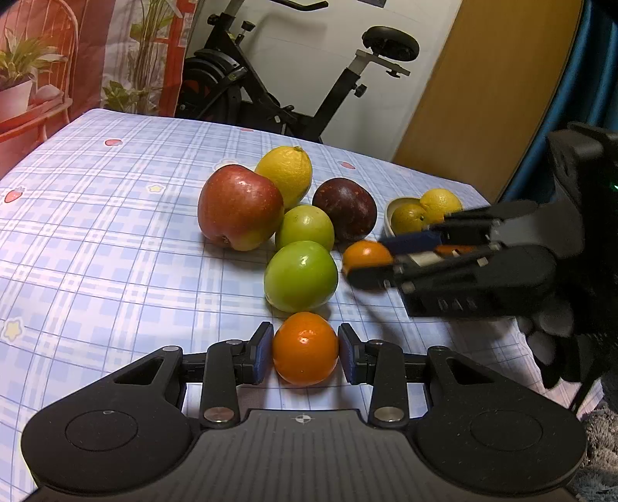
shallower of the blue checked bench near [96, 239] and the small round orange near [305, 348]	The small round orange.
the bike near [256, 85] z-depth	87.7 centimetres.
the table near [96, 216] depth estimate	18.4 centimetres.
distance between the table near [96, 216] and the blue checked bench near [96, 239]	2.9 centimetres.
